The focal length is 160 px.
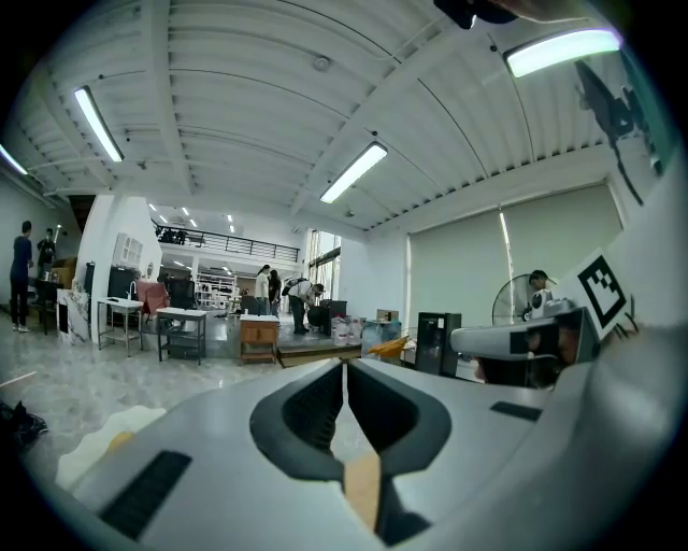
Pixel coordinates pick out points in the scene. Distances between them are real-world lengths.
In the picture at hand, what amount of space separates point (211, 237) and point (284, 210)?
3.886 meters

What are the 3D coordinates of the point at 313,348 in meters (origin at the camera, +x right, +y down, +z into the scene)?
(-0.578, 1.452, 3.074)

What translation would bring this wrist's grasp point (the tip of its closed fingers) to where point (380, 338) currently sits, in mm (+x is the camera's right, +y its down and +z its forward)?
(661, 1055, 2616)

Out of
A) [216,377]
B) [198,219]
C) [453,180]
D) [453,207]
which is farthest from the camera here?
[198,219]

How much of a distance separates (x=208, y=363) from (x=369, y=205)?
404.7 centimetres

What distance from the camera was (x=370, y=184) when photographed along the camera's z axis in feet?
7.858

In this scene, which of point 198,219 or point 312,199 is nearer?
point 312,199

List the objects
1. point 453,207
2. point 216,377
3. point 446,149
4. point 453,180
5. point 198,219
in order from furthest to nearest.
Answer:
1. point 198,219
2. point 453,207
3. point 453,180
4. point 216,377
5. point 446,149

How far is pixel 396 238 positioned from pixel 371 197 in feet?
3.785

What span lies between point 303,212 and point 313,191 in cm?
80.7

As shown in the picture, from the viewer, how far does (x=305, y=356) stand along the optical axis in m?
2.822

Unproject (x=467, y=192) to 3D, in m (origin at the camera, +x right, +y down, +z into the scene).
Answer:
(1.986, -1.335, 2.037)

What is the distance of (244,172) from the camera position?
2.093 metres

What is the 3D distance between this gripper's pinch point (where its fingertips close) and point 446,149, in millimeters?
2459

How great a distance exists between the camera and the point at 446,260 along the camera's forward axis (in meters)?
2.608

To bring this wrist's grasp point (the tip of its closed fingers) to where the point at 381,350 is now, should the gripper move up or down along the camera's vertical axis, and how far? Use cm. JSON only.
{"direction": "down", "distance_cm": 94.4}

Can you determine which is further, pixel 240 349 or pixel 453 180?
pixel 240 349

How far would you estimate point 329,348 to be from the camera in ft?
10.327

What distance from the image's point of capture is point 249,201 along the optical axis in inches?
110.05

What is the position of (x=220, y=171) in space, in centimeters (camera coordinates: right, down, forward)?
(-195.9, -168.8, 199.1)

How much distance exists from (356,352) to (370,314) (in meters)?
0.991

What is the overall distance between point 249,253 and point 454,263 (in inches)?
241.80

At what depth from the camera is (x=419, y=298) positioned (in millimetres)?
2976

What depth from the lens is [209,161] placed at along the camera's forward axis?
5.684 ft

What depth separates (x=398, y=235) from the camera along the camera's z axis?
11.236ft

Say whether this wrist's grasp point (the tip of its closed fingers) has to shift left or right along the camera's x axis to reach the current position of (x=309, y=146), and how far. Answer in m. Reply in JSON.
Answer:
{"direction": "left", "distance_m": 0.424}

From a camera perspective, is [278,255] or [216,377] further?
[278,255]
